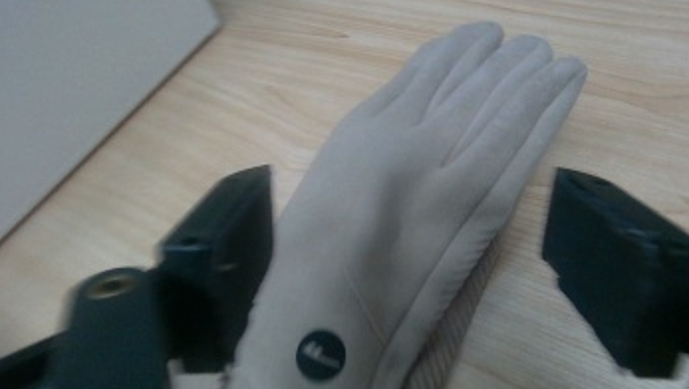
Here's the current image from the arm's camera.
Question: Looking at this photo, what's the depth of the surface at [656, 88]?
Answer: 205 mm

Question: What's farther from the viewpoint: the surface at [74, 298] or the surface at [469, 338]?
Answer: The surface at [469, 338]

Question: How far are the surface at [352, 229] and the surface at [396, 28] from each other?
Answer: 174 mm

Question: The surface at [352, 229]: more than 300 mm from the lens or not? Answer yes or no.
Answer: No

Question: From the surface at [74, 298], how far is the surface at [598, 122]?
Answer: 218 mm

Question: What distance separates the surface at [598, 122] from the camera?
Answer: 202 mm

